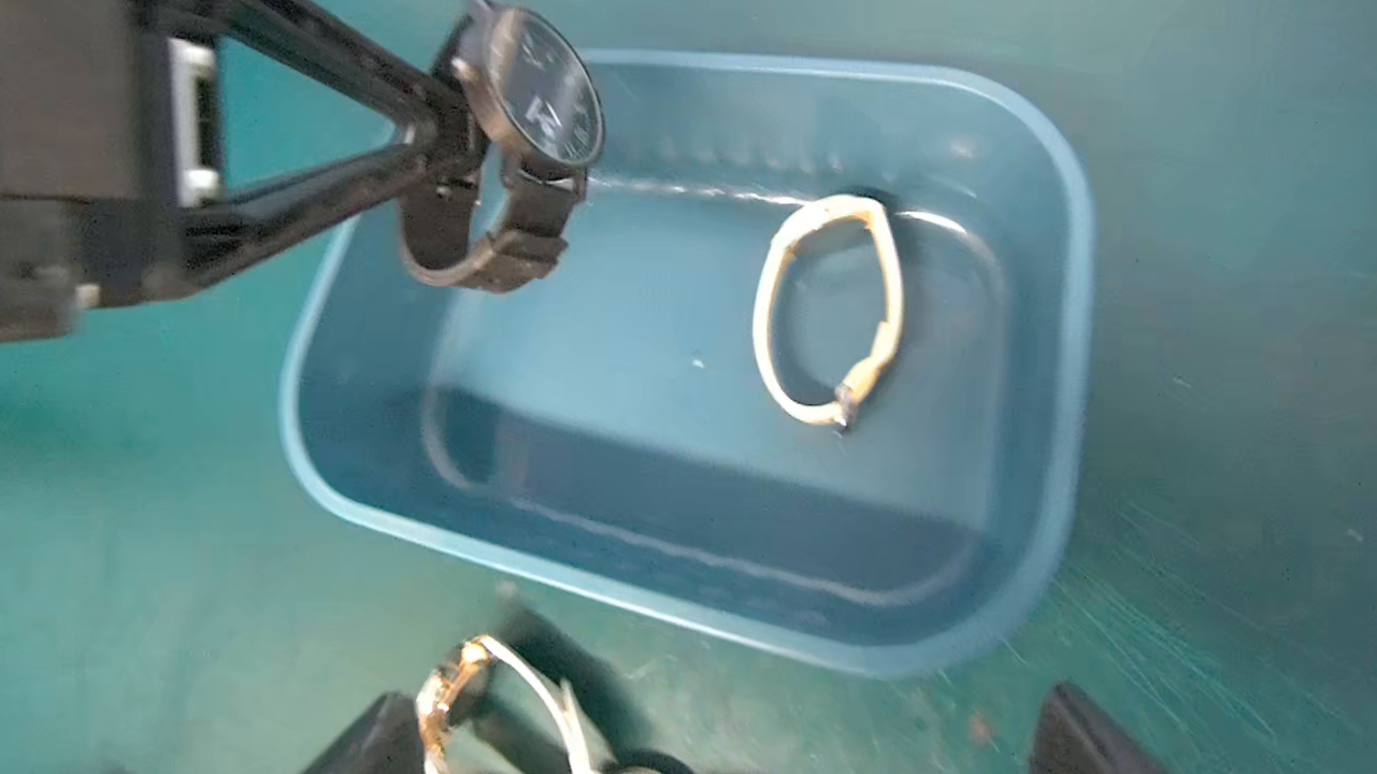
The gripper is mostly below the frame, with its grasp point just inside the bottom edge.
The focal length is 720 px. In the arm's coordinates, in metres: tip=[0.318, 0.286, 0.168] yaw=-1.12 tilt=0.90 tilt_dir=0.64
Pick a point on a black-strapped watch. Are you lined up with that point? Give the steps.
Black-strapped watch: pixel (527, 81)
Where the gripper would land, going straight down: (820, 718)
Offset right in the picture ~ -0.052 m
Offset up in the picture ~ 0.135 m
Picture right, in the arm's axes = (cos(yaw), sin(yaw)) = (cos(-1.12), sin(-1.12)) = (0.436, -0.900)
Picture up, in the arm's axes = (-sin(yaw), cos(yaw)) = (0.900, 0.436)
Move = offset right * picture right + offset up * picture up = -0.052 * (0.436, -0.900) + 0.135 * (0.900, 0.436) = (0.099, 0.106) m
Goal = tip + move = (0.318, 0.286) + (0.099, 0.106) = (0.417, 0.392) m
Length of the move = sqrt(0.099**2 + 0.106**2) = 0.145 m
Lined up (within 0.02 m)? 0.145 >= 0.02, so no
